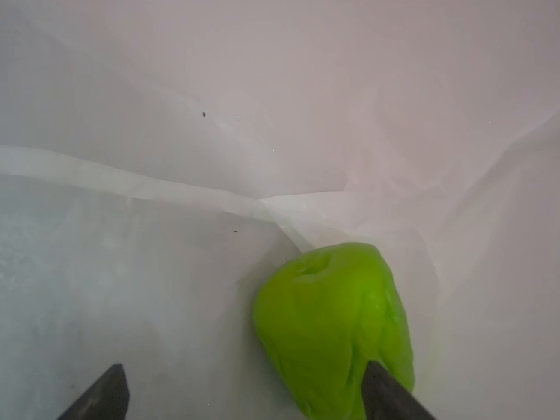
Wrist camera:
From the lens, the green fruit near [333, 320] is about 125 millimeters away.
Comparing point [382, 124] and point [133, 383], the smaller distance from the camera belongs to point [133, 383].
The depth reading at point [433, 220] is 321 millimeters.
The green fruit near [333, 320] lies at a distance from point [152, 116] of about 144 millimeters.
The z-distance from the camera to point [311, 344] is 128 millimeters.
